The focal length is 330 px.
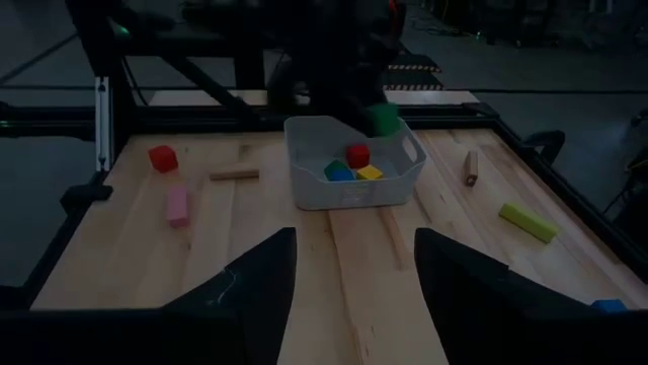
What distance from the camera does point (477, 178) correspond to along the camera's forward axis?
563 mm

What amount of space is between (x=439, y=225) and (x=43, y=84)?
314.6cm

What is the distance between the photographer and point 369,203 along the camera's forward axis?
48.2cm

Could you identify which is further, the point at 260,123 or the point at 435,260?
the point at 260,123

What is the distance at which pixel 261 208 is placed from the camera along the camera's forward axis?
474 mm

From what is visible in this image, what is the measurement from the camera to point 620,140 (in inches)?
94.82

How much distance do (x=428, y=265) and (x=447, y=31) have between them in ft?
15.990

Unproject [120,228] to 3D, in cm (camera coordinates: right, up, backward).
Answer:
(-27.0, -5.8, -42.8)

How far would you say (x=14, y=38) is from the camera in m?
3.043

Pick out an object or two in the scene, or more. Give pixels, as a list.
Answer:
- grey tray (352, 166)

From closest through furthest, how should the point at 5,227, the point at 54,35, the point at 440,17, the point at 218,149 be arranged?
the point at 5,227 → the point at 218,149 → the point at 54,35 → the point at 440,17

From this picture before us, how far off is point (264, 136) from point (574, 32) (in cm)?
493.9

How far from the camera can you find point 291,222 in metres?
0.457

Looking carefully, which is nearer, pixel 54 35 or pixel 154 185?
pixel 154 185

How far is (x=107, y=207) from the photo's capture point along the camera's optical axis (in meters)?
0.456

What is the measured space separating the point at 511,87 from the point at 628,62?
6.540ft

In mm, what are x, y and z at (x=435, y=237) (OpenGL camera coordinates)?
(32, -16, -96)

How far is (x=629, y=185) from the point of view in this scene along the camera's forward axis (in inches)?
70.85
